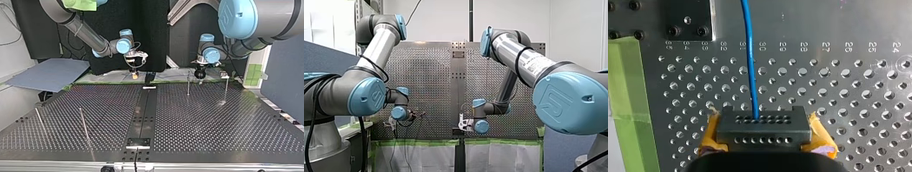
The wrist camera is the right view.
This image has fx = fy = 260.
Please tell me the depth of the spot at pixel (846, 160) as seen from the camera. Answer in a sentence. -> Seen from the camera, the spot at pixel (846, 160) lies at a depth of 275 mm.
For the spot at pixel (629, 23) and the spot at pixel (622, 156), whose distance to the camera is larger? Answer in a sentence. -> Of the spot at pixel (629, 23) and the spot at pixel (622, 156), the more distant from the viewpoint is the spot at pixel (622, 156).
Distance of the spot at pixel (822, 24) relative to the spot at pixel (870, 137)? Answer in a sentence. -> The vector from the spot at pixel (870, 137) to the spot at pixel (822, 24) has a length of 122 mm.
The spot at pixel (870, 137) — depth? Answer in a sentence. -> Seen from the camera, the spot at pixel (870, 137) lies at a depth of 263 mm.
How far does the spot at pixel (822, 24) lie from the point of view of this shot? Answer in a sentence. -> The depth at the spot at pixel (822, 24) is 238 mm.
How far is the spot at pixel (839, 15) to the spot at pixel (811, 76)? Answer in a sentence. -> The distance from the spot at pixel (839, 15) to the spot at pixel (811, 76) is 61 mm.
